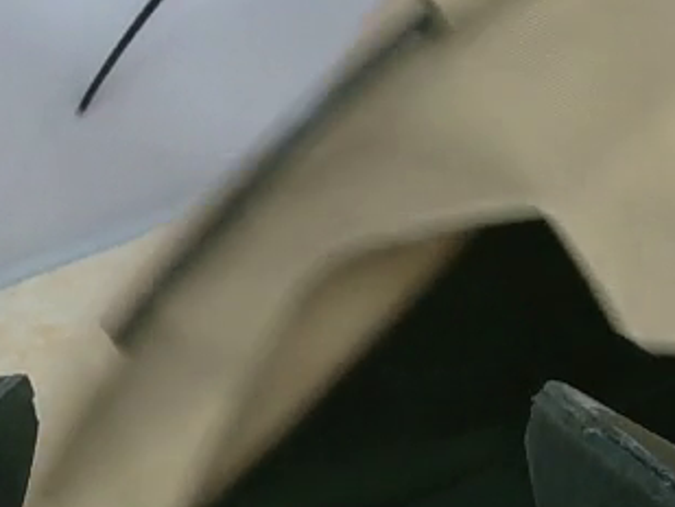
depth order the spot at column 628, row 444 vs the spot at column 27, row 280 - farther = the spot at column 27, row 280
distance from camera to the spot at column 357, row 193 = 23.1 cm
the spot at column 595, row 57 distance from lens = 21.8 cm
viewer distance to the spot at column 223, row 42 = 60.8 cm
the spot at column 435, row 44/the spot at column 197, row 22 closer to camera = the spot at column 435, row 44
